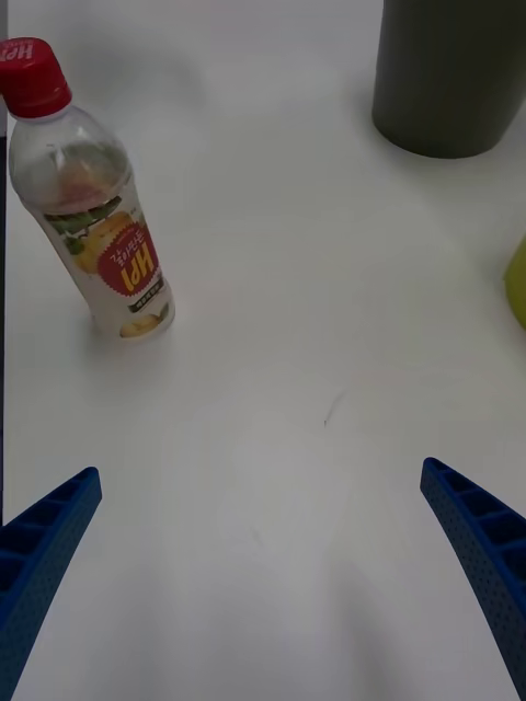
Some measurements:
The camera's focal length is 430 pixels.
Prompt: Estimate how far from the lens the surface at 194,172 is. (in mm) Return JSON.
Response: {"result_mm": 460}

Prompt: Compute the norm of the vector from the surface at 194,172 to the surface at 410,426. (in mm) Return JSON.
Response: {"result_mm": 339}

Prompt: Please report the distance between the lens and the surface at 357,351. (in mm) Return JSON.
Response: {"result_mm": 348}

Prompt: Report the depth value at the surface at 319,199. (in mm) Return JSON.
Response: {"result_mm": 440}

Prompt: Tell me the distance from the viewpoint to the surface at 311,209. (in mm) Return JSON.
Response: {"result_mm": 432}

